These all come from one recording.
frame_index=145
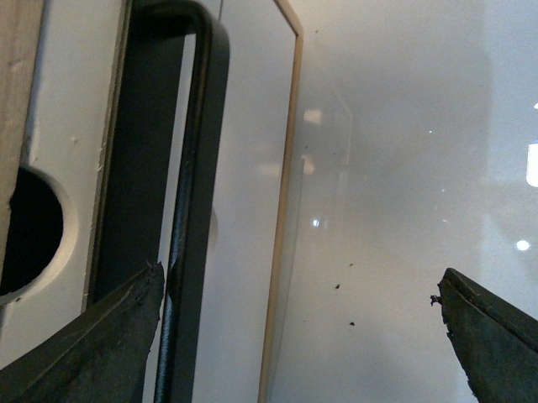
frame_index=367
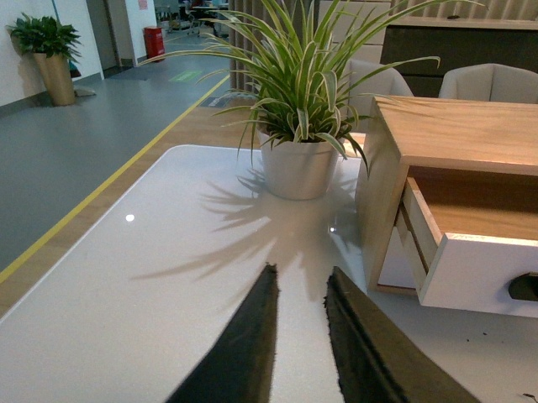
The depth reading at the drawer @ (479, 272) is 10.9 in.
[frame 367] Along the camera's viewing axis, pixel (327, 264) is 21.1 in out.
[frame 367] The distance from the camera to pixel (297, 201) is 27.5 in.
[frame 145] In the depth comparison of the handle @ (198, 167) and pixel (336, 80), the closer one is the handle @ (198, 167).
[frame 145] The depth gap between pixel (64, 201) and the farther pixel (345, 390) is 5.5 in.
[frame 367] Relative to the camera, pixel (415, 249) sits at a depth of 13.3 in.
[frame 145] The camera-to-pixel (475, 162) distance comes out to 9.0 in.
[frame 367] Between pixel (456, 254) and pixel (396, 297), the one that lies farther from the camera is pixel (396, 297).
